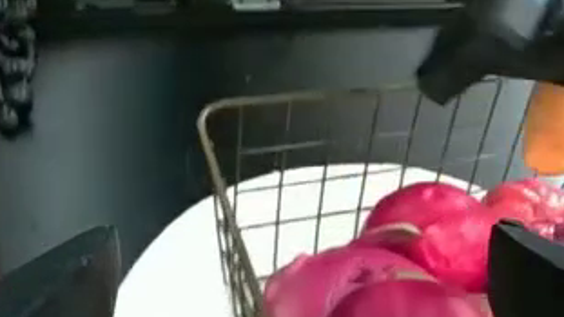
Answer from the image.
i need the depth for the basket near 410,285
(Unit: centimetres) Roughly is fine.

21 cm.

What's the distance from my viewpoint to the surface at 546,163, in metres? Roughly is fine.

0.32 m.

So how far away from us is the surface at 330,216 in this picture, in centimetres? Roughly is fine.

43 cm.

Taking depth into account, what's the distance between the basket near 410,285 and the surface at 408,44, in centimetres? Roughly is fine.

46 cm.

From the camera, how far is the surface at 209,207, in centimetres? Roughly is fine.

42 cm.

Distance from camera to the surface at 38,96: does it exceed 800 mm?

No.

